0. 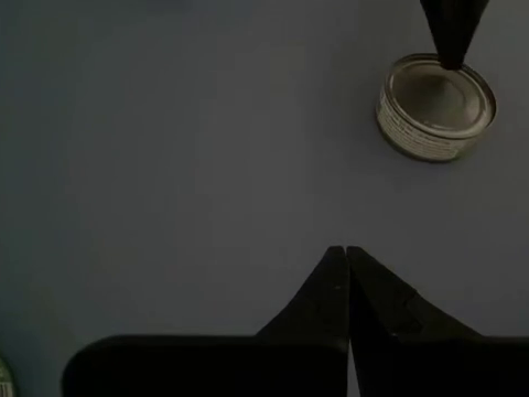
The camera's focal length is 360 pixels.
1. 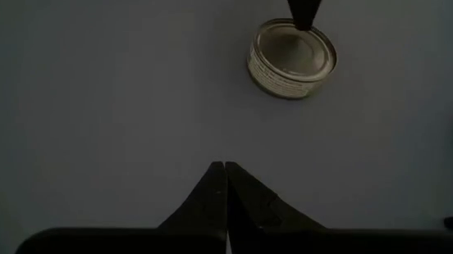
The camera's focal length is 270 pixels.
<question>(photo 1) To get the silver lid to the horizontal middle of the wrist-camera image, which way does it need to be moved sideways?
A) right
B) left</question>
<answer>B) left</answer>
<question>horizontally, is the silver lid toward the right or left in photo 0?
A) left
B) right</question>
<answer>B) right</answer>
